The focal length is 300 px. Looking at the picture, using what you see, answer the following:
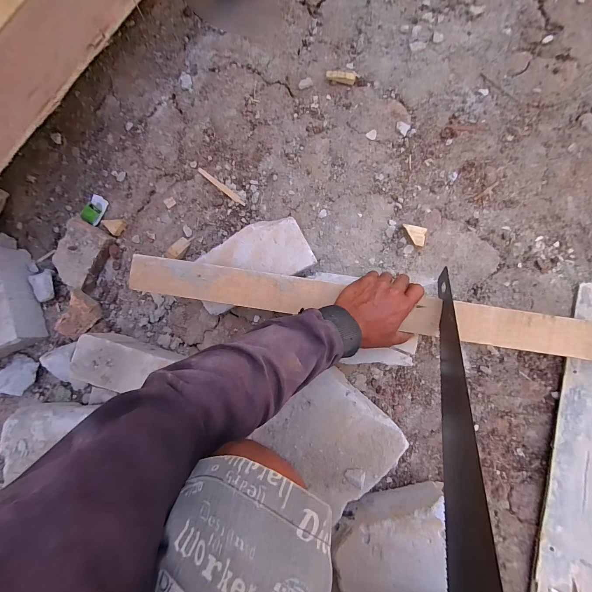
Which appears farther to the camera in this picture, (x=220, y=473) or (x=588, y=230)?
(x=588, y=230)

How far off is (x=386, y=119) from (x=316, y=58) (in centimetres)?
18.3

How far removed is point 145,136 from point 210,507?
0.662 metres

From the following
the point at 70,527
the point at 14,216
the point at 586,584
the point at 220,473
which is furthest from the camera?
the point at 14,216

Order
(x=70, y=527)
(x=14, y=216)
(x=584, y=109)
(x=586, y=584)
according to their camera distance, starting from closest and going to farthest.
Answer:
1. (x=70, y=527)
2. (x=586, y=584)
3. (x=584, y=109)
4. (x=14, y=216)

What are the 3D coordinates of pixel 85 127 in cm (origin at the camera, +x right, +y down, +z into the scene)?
(-42.9, -34.5, 61.6)

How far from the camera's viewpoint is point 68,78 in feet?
1.541

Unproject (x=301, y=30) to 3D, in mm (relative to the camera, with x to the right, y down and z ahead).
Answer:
(11, -514, 584)

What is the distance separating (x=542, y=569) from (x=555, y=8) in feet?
3.130

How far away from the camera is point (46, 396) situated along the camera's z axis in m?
0.614

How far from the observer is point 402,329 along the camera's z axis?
1.427 feet

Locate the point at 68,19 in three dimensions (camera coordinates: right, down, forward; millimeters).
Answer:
(-363, -441, 482)

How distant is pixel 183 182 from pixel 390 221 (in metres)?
0.405

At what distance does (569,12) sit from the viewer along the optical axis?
1.753 feet

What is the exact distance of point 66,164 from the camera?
0.640 meters

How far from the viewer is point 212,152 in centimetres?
58.8

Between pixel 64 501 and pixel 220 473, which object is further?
pixel 220 473

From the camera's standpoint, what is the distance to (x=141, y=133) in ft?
1.963

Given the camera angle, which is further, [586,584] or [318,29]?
[318,29]

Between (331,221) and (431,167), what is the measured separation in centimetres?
21.5

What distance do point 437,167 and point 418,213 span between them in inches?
3.84

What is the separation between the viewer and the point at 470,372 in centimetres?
53.5

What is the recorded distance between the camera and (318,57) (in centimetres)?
58.3
